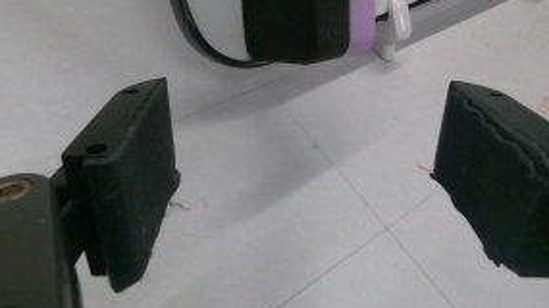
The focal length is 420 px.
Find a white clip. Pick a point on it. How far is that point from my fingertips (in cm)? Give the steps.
Where the fingertips would meet: pixel (299, 130), depth ≈ 10.8 cm
White clip: pixel (393, 31), depth ≈ 22.4 cm
Forward = object depth - fingertip depth = 22.4 - 10.8 = 11.6 cm
Right of the fingertips ≈ 5.6 cm
Down from the fingertips ≈ -5.8 cm
Total distance = sqrt(forward^2 + right^2 + down^2) = sqrt(11.6^2 + 5.6^2 + (-5.8)^2) = 14.1 cm
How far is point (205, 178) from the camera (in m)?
0.18
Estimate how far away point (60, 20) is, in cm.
21.3
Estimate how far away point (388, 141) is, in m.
0.21
